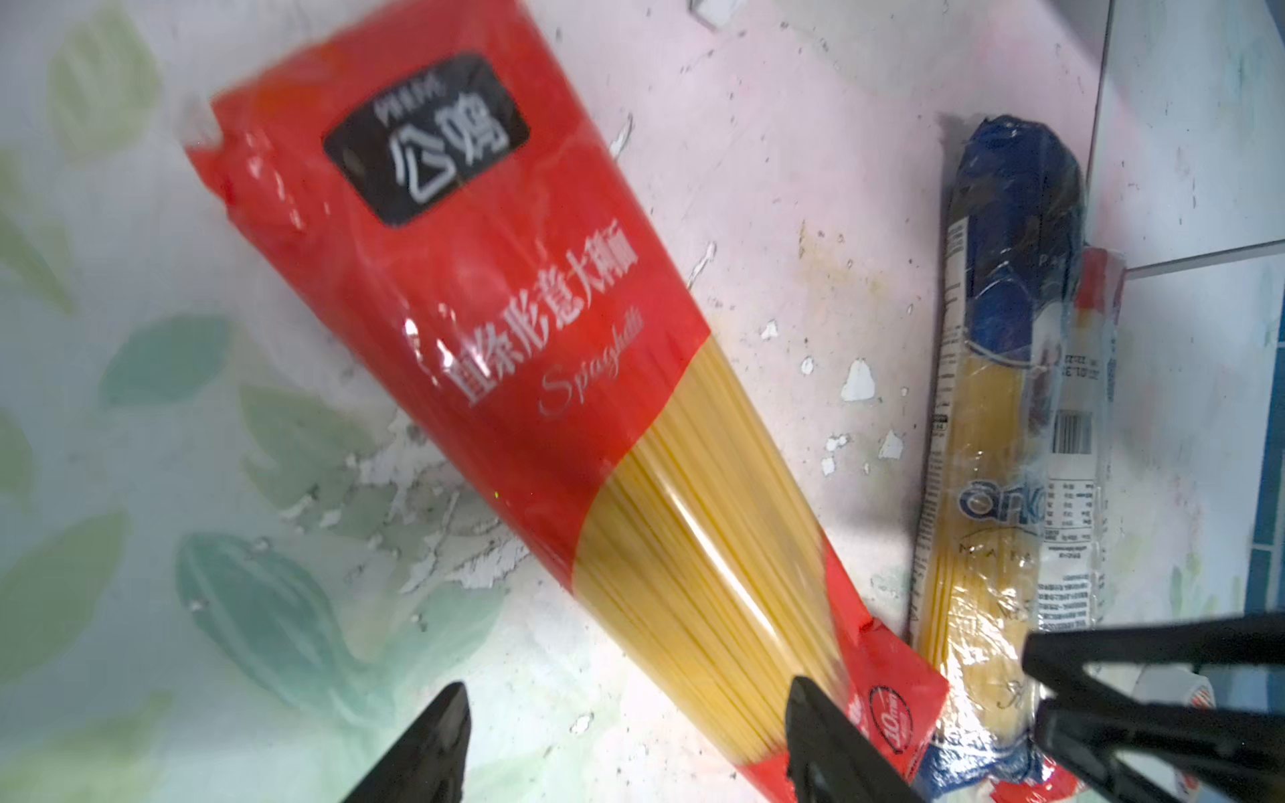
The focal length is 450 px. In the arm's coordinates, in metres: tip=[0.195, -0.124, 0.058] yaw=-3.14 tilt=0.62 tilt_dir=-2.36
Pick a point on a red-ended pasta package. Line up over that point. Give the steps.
Red-ended pasta package: pixel (412, 171)
Going straight down, the gripper lands at: (556, 599)
Gap right in the image ≈ -0.039 m
Gap up in the image ≈ 0.098 m
Image right, in the arm's axes = (cos(yaw), sin(yaw)) = (cos(-3.14), sin(-3.14)) = (-1.000, -0.002)
Image up, in the arm's axes = (-sin(yaw), cos(yaw)) = (0.002, -1.000)
Move = gap right * image right + gap up * image up = -0.039 * (-1.000, -0.002) + 0.098 * (0.002, -1.000) = (0.039, -0.098) m
New position = tip + move = (0.195, -0.124) + (0.039, -0.098) = (0.234, -0.222) m
Distance to move = sqrt(0.039^2 + (-0.098)^2) = 0.105 m
Lined up to begin with (within 0.02 m)? 0.105 >= 0.02, so no
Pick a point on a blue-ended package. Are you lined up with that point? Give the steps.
Blue-ended package: pixel (1014, 224)
Going straight down, the gripper lands at: (556, 599)
Gap right in the image ≈ 0.184 m
Gap up in the image ≈ 0.125 m
Image right, in the arm's axes = (cos(yaw), sin(yaw)) = (cos(-3.14), sin(-3.14)) = (-1.000, -0.002)
Image up, in the arm's axes = (-sin(yaw), cos(yaw)) = (0.002, -1.000)
Move = gap right * image right + gap up * image up = 0.184 * (-1.000, -0.002) + 0.125 * (0.002, -1.000) = (-0.184, -0.125) m
New position = tip + move = (0.195, -0.124) + (-0.184, -0.125) = (0.011, -0.249) m
Distance to move = sqrt((-0.184)^2 + (-0.125)^2) = 0.222 m
Lined up (within 0.02 m)? 0.222 >= 0.02, so no
